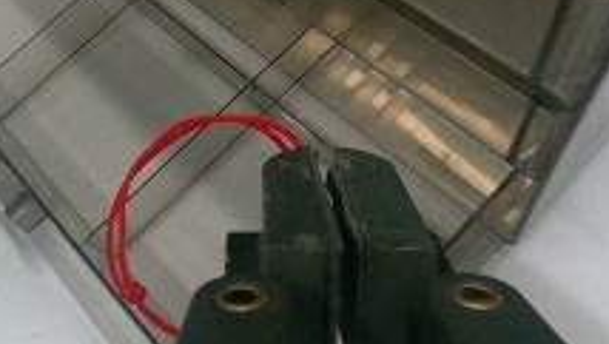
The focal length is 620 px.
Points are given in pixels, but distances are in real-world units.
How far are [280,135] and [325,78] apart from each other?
0.024 meters

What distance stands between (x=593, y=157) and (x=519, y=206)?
0.045 m

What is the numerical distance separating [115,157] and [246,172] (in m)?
0.044

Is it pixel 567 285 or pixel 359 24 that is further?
pixel 567 285

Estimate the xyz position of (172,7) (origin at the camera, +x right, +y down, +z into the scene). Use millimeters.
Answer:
(-47, -59, 217)

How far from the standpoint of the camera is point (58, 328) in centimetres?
17.6

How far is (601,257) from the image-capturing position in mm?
164

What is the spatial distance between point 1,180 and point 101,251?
3.7cm

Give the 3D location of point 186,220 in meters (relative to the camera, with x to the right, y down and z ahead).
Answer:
(-0.036, 0.014, 0.184)

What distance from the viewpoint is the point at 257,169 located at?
0.187 metres

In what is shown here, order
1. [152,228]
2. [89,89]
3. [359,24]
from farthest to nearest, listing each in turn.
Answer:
1. [89,89]
2. [152,228]
3. [359,24]

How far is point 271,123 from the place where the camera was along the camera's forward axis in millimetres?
190

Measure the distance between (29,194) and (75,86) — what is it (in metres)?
0.050

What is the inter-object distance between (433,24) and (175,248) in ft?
0.336

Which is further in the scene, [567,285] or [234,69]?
[234,69]

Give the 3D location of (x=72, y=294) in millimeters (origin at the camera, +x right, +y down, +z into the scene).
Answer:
(-69, 36, 179)

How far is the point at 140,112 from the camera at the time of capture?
0.661ft

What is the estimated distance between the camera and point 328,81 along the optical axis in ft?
0.643

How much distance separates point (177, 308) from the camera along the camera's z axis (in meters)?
0.173

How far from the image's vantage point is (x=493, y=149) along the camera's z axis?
0.135 metres

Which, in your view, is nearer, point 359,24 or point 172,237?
point 359,24

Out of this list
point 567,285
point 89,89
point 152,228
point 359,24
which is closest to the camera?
point 359,24

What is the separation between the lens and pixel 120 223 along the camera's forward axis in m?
0.180
